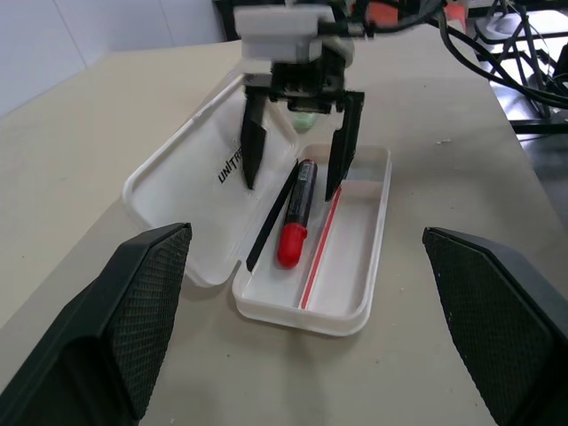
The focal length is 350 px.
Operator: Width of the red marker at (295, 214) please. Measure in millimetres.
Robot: 16 mm.
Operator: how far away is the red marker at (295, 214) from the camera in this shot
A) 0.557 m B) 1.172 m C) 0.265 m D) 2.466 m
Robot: C)
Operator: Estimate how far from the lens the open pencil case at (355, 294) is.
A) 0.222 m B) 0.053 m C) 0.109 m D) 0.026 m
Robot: A)
